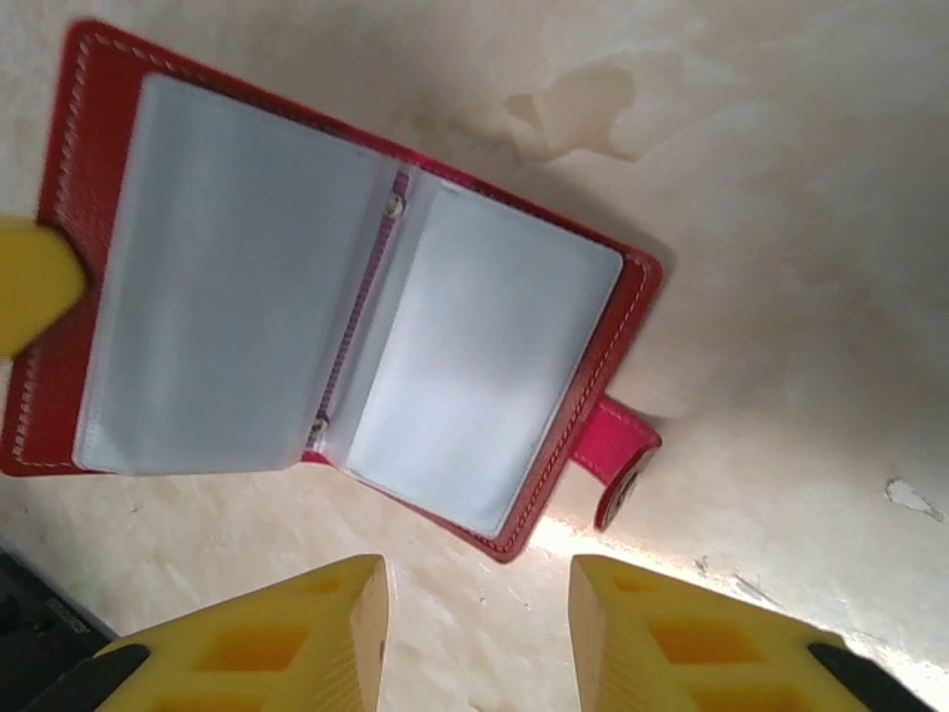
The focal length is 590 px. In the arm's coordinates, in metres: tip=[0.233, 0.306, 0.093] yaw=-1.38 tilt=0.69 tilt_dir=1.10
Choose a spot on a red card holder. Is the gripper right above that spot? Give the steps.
Red card holder: at (107, 63)
Going straight down, the gripper lands at: (633, 479)
Gap right in the picture ≈ -0.075 m
Gap up in the picture ≈ 0.094 m
Picture right, in the arm's axes = (cos(yaw), sin(yaw)) = (cos(-1.38), sin(-1.38)) = (0.190, -0.982)
Picture up, in the arm's axes = (-sin(yaw), cos(yaw)) = (0.982, 0.190)
Move = gap right × picture right + gap up × picture up = -0.075 × (0.190, -0.982) + 0.094 × (0.982, 0.190) = (0.078, 0.092) m
Target = tip + move = (0.233, 0.306) + (0.078, 0.092) = (0.311, 0.398) m
Length of the move = √(0.078² + 0.092²) = 0.121 m
Lined up (within 0.02 m)? 0.121 ≥ 0.02, so no
